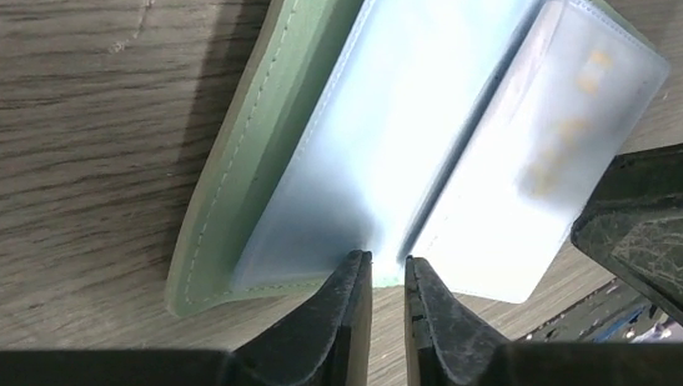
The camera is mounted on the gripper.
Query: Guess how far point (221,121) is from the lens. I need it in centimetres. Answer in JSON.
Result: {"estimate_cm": 10.8}
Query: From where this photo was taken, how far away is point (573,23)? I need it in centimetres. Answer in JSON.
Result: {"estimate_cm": 13.7}
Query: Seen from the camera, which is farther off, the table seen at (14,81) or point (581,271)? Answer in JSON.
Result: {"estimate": "point (581,271)"}
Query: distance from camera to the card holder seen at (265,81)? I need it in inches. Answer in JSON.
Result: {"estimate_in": 4.1}
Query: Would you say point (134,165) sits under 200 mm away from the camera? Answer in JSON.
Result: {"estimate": true}
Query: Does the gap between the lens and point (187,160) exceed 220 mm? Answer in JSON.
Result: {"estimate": false}
